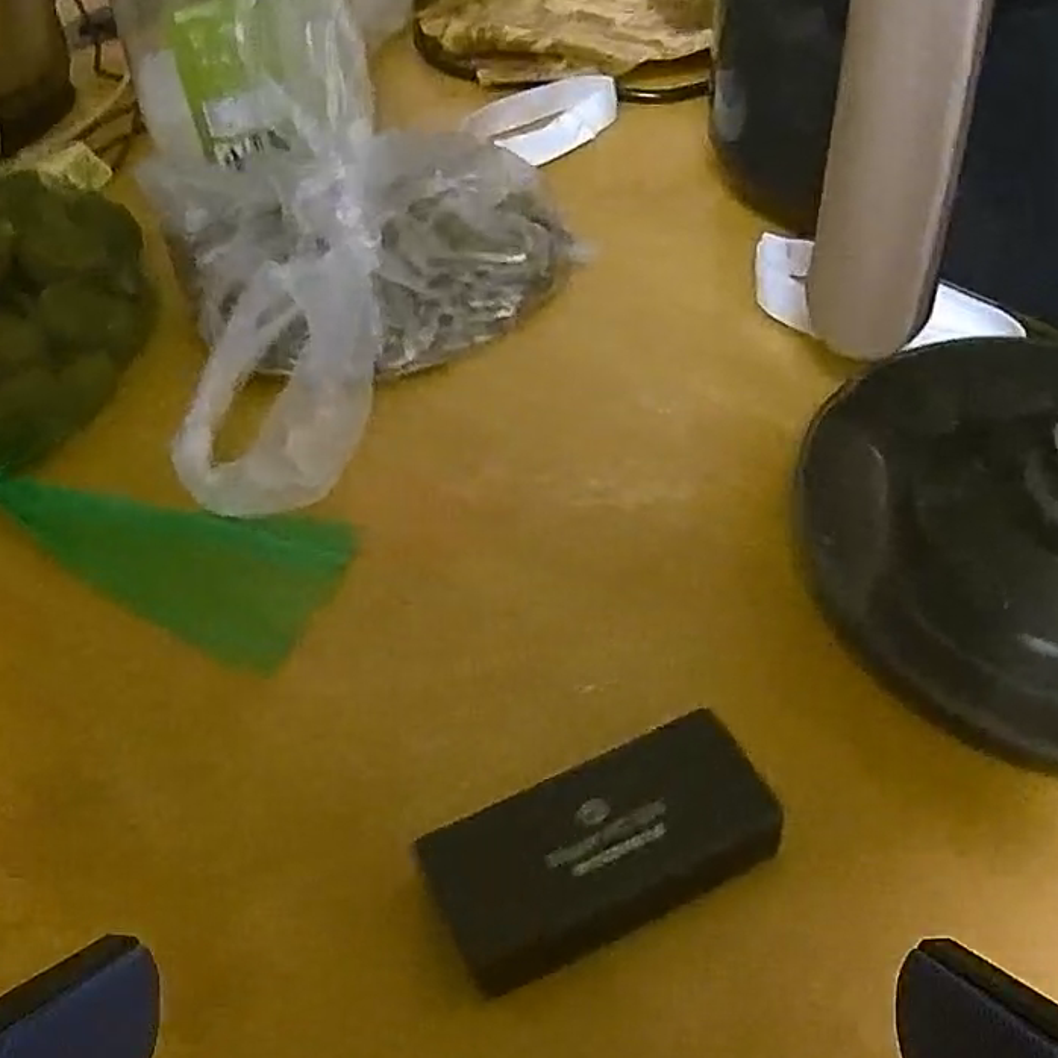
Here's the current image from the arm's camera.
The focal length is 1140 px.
(1) In the picture, does the path from the plastic bag at (332, 284) to the small black box at (600, 848) go down or up?
Solution: Down.
(2) If the gripper fingers can only open to 2 cm, is the small black box at (600, 848) narrow enough to fit between them?
Solution: No.
(3) is the small black box at (600, 848) left or right of the plastic bag at (332, 284) in this picture?
Solution: Right.
(4) Is the small black box at (600, 848) a place that the plastic bag at (332, 284) reaches by moving closer to the camera or farther from the camera?
Solution: Closer.
